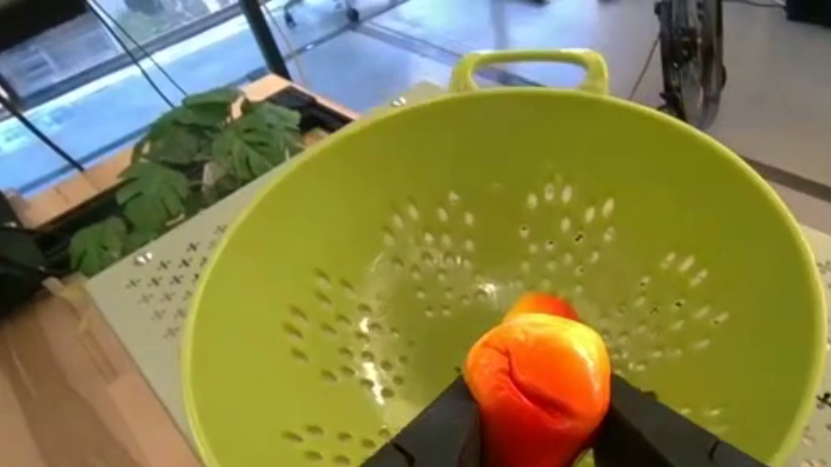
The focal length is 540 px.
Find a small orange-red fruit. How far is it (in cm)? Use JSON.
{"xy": [538, 409], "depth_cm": 8.9}
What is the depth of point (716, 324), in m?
0.16
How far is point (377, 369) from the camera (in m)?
0.17
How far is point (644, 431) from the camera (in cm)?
7.8
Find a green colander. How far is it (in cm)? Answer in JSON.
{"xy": [347, 301], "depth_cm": 17.4}
